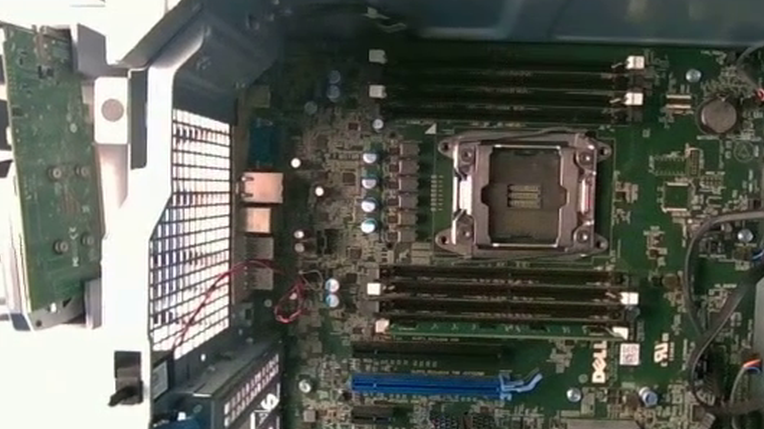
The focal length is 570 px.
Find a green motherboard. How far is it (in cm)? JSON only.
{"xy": [498, 202], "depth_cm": 34.0}
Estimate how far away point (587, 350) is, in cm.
34.6
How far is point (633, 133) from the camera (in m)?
0.340
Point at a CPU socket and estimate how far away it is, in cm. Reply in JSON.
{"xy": [522, 183], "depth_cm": 34.0}
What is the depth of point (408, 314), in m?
0.345
